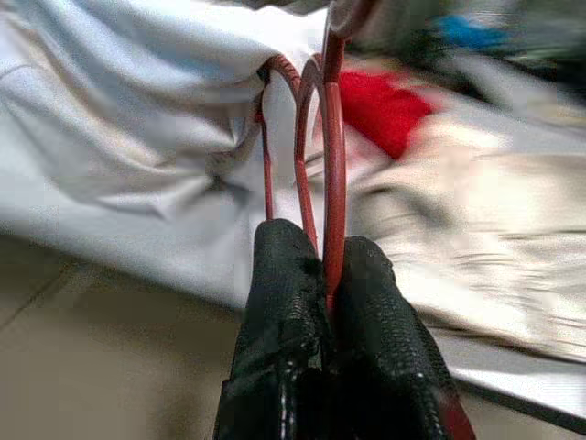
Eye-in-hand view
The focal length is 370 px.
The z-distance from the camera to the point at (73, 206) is 25 centimeters.
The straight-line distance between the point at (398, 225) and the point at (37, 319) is 91 centimeters.
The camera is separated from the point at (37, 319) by 85 centimeters.
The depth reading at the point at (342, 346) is 6 centimeters.
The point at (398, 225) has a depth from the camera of 26 centimeters.
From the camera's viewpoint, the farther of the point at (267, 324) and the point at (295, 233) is the point at (295, 233).
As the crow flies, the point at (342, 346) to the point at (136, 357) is 91 centimeters.
